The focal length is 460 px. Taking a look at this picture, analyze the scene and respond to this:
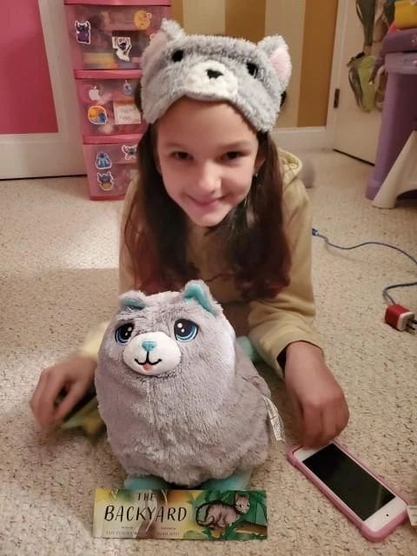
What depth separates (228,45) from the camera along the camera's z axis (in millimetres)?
505

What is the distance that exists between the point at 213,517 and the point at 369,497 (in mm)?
171

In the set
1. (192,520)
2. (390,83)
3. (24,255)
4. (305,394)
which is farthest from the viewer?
(390,83)

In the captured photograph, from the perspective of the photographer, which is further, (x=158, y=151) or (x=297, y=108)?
(x=297, y=108)

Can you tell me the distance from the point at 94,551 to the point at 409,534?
317 millimetres

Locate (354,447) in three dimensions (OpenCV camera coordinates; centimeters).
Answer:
(18, 21, 57)

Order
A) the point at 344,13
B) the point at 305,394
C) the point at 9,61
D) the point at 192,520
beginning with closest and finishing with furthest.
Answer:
the point at 192,520 < the point at 305,394 < the point at 9,61 < the point at 344,13

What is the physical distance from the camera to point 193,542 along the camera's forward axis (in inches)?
18.2

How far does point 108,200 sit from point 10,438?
1066 mm

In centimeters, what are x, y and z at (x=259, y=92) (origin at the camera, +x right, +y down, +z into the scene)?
(6, -21, 53)

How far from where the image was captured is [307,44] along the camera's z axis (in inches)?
81.0

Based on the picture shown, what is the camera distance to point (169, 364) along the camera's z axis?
0.46 m

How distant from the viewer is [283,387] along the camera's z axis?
2.21 feet

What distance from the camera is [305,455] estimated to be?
1.82 feet

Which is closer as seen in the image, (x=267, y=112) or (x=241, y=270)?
(x=267, y=112)

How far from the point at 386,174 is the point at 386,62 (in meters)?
0.32

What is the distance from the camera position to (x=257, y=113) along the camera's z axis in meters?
0.53

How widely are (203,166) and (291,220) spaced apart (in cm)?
23

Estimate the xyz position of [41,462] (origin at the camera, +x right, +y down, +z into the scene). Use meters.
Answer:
(-0.20, 0.22, 0.56)

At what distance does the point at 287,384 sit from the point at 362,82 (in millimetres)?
1631

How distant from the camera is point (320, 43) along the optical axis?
2070 millimetres

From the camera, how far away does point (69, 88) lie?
5.54 feet

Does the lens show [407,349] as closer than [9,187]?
Yes
